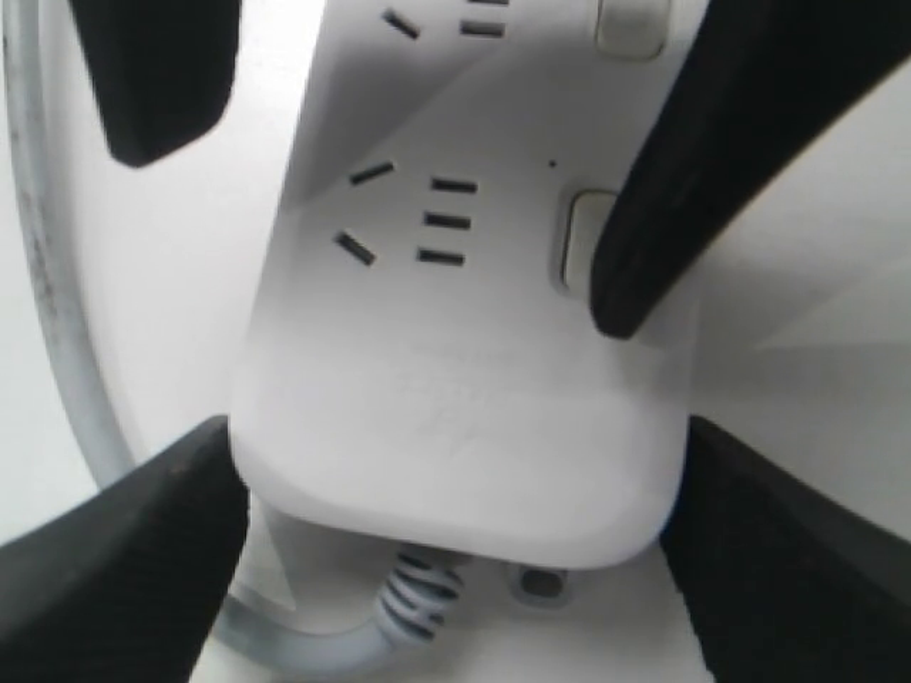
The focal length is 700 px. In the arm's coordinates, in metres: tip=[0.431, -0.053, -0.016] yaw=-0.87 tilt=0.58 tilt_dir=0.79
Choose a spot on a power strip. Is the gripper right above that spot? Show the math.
Power strip: at (434, 394)
Going straight down, the gripper lands at: (462, 496)
Offset right in the image ≈ -0.003 m
Offset up in the image ≈ 0.015 m
Image right, in the arm's axes = (cos(yaw), sin(yaw)) = (cos(-0.87), sin(-0.87)) = (0.645, -0.764)
Image up, in the arm's axes = (-sin(yaw), cos(yaw)) = (0.764, 0.645)
Move = offset right * image right + offset up * image up = -0.003 * (0.645, -0.764) + 0.015 * (0.764, 0.645) = (0.010, 0.012) m
Target = tip + move = (0.431, -0.053) + (0.010, 0.012) = (0.441, -0.041) m
Length of the move = sqrt(0.010^2 + 0.012^2) = 0.016 m
Lined up (within 0.02 m)? 0.016 < 0.02, so yes
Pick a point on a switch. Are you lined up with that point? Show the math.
Switch: at (634, 27)
Going straight down, the gripper lands at: (462, 496)
Offset right in the image ≈ 0.028 m
Offset up in the image ≈ 0.075 m
Image right, in the arm's axes = (cos(yaw), sin(yaw)) = (cos(-0.87), sin(-0.87)) = (0.645, -0.764)
Image up, in the arm's axes = (-sin(yaw), cos(yaw)) = (0.764, 0.645)
Move = offset right * image right + offset up * image up = 0.028 * (0.645, -0.764) + 0.075 * (0.764, 0.645) = (0.075, 0.027) m
Target = tip + move = (0.431, -0.053) + (0.075, 0.027) = (0.506, -0.026) m
Length of the move = sqrt(0.075^2 + 0.027^2) = 0.080 m
Lined up (within 0.02 m)? 0.080 >= 0.02, so no
